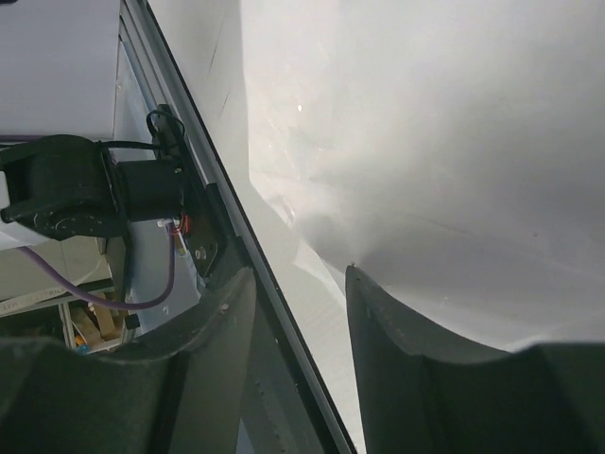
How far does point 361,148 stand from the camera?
0.19 metres

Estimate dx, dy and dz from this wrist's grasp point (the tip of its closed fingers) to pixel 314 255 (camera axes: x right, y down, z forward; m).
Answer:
(0.008, -0.002, 0.094)

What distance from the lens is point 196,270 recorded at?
41.5 cm

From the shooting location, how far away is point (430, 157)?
161 millimetres

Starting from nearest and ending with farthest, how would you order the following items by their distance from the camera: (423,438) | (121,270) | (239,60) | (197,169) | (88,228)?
(423,438) → (239,60) → (88,228) → (197,169) → (121,270)

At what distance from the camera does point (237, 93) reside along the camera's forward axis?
0.961ft

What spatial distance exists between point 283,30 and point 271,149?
77mm

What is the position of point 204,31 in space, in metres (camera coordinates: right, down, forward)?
(-0.088, -0.178, 0.326)

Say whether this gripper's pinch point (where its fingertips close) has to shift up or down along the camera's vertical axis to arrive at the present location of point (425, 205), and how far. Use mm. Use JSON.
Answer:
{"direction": "up", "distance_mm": 30}

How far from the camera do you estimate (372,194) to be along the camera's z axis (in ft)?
0.63

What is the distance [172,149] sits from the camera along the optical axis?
39.6cm

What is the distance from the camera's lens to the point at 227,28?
11.48 inches

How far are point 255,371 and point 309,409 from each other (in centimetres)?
7.6

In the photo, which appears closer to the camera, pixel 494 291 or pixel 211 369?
pixel 211 369

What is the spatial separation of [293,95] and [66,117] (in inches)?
22.86

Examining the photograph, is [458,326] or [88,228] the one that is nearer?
[458,326]

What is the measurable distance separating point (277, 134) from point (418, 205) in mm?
125

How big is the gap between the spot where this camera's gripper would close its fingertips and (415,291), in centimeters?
6.5

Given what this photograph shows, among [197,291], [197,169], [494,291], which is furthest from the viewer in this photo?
[197,291]

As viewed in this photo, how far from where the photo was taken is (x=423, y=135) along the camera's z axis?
0.532ft

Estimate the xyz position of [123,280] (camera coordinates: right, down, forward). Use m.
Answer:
(-0.350, 0.094, 0.713)

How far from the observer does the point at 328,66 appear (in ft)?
0.67

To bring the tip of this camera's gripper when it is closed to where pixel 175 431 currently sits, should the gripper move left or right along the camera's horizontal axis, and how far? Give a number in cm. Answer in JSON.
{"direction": "left", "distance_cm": 2.1}

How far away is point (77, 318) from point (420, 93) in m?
2.73

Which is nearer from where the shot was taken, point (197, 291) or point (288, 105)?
point (288, 105)

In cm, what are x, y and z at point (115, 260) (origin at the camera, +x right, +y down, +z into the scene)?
(-37.5, 5.7, 73.2)

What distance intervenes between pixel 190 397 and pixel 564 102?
13.7cm
